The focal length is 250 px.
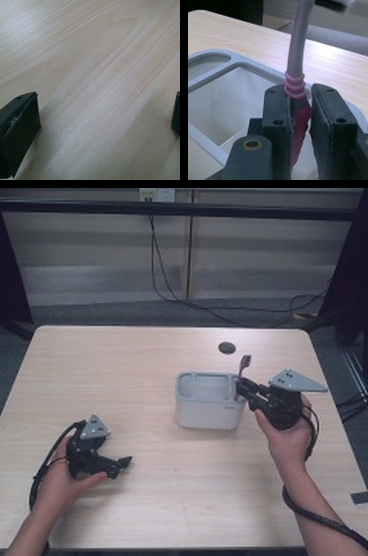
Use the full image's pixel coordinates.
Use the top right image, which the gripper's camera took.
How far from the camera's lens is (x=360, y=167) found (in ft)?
0.226

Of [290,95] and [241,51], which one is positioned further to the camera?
[241,51]

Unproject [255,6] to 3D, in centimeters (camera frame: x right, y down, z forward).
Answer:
(-12.8, -47.4, 139.0)

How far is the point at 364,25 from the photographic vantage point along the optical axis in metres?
1.468

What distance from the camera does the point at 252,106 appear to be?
0.708 feet

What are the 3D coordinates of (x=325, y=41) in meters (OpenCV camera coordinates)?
(0.323, -0.331, 1.673)

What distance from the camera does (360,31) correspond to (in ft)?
4.920

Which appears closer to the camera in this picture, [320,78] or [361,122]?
[361,122]

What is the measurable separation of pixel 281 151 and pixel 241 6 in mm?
1415

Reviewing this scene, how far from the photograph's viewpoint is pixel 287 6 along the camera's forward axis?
169.8cm

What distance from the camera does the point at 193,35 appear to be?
520 millimetres

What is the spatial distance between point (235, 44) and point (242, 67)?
294 millimetres

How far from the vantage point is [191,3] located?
1346 millimetres

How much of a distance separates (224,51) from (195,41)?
317 millimetres

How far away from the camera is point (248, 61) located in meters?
0.196

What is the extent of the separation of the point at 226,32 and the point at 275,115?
0.481m

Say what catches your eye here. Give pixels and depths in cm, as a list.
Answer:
- pink plastic toothbrush (299, 87): 9.5 cm

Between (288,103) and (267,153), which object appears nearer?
(267,153)
